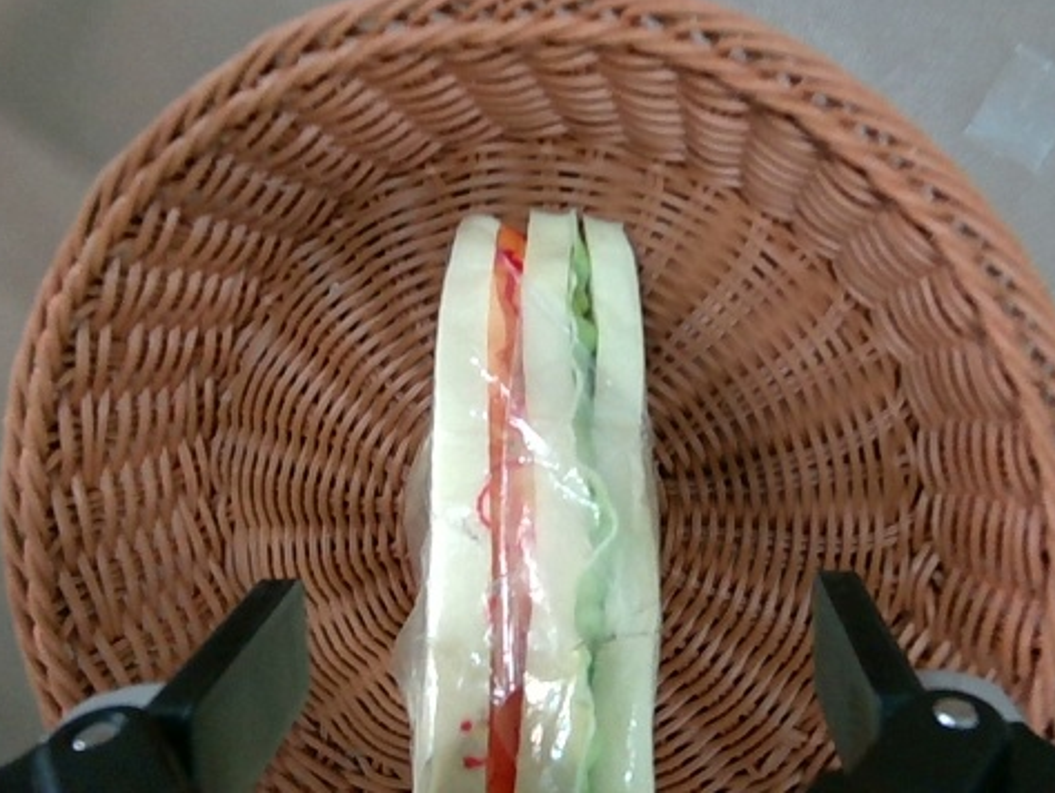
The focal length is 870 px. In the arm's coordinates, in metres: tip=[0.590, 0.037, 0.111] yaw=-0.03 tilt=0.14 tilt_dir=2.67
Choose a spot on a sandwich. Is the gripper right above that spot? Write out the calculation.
Sandwich: at (535, 504)
Going straight down, the gripper lands at: (574, 504)
Gap right in the picture ≈ -0.008 m
Gap up in the picture ≈ 0.000 m
Picture right, in the arm's axes = (cos(yaw), sin(yaw)) = (cos(-0.03), sin(-0.03)) = (1.000, -0.030)
Picture up, in the arm's axes = (-sin(yaw), cos(yaw)) = (0.030, 1.000)
Move = gap right × picture right + gap up × picture up = -0.008 × (1.000, -0.030) + 0.000 × (0.030, 1.000) = (-0.008, 0.000) m
New position = tip + move = (0.590, 0.037) + (-0.008, 0.000) = (0.582, 0.037) m
Distance to move = √((-0.008)² + 0.000²) = 0.008 m
Lined up (within 0.02 m)? 0.008 < 0.02, so yes
